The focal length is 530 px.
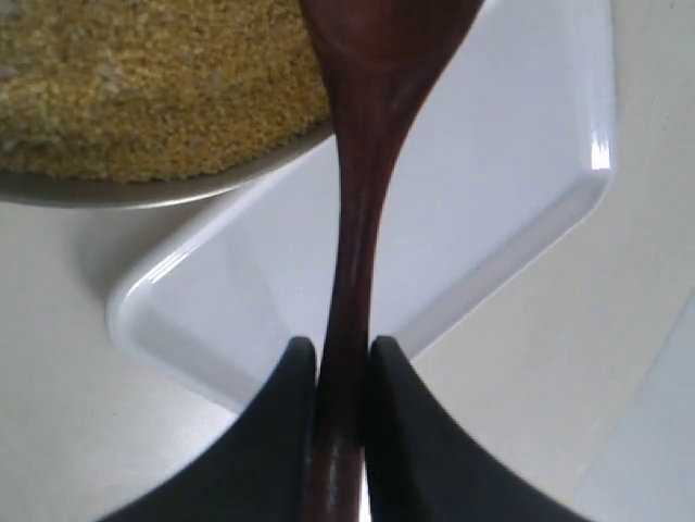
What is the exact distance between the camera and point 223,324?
0.254 meters

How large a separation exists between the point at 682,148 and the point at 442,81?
24.7 centimetres

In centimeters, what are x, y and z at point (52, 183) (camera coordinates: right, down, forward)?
(-6.3, -1.2, 11.6)

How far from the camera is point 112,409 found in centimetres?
24.9

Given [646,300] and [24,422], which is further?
[646,300]

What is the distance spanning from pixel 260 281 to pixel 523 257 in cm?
18.4

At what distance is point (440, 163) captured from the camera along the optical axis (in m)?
0.265

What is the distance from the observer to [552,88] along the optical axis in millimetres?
273

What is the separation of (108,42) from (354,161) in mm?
55

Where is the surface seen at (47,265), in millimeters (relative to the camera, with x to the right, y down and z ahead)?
(-106, 10, 192)

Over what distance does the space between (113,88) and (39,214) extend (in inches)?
3.54

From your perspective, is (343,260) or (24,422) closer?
(343,260)

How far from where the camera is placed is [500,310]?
38.6 centimetres

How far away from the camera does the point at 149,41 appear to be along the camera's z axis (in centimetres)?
11.4

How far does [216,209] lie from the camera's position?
0.691 ft

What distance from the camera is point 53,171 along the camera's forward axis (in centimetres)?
11.7

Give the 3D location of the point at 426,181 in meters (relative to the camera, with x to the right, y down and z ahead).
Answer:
(0.041, -0.029, 0.268)

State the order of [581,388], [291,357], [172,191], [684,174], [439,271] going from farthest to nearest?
1. [581,388]
2. [684,174]
3. [439,271]
4. [172,191]
5. [291,357]

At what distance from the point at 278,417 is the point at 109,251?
0.144 meters

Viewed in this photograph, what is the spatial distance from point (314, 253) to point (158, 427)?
0.120 metres

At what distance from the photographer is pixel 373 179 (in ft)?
0.349

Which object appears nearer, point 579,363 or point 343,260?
point 343,260

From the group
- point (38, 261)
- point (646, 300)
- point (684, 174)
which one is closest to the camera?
point (38, 261)
